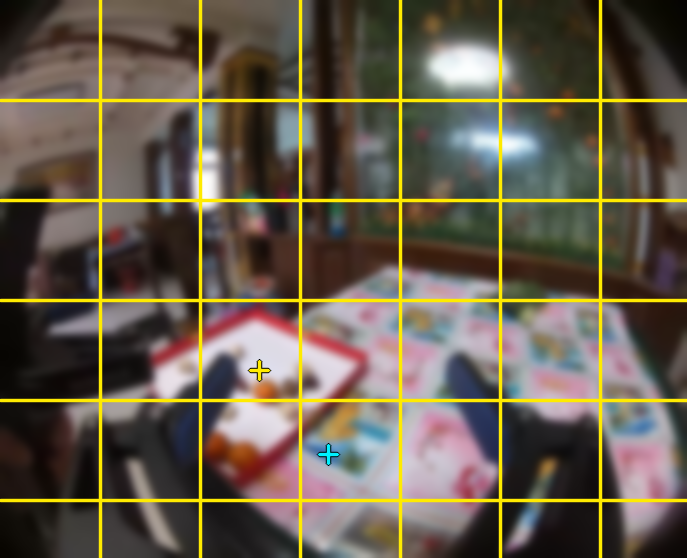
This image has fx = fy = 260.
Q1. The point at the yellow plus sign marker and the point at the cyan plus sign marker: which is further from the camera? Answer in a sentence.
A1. Out of the point at the yellow plus sign marker and the point at the cyan plus sign marker, the one further from the camera is the point at the yellow plus sign marker.

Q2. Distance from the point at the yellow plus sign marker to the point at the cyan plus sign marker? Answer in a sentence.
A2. A string stretched from the point at the cyan plus sign marker to the point at the yellow plus sign marker would measure 17.6 centimeters.

